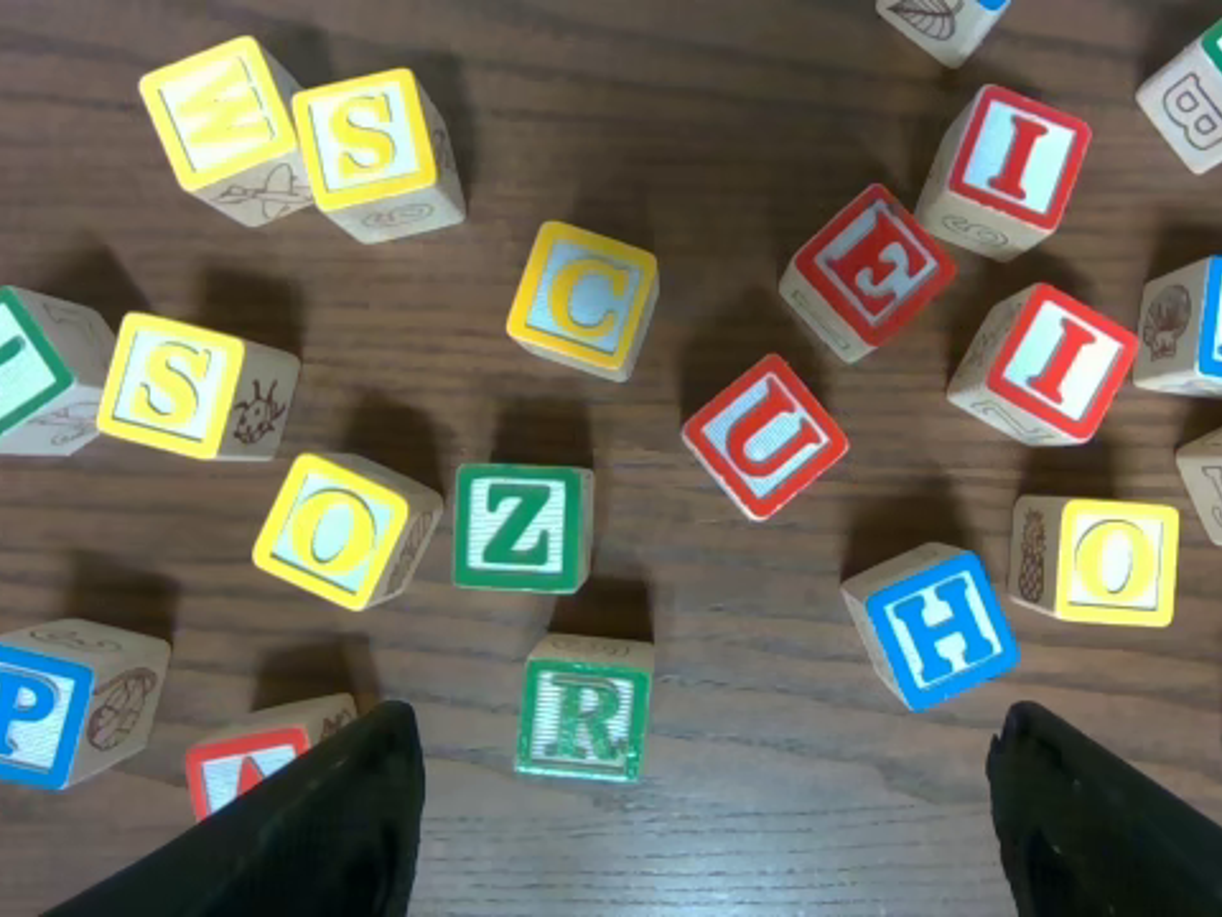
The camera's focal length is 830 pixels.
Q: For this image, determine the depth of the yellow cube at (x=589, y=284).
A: 19.8 cm
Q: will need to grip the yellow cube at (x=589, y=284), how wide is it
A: 3.1 cm
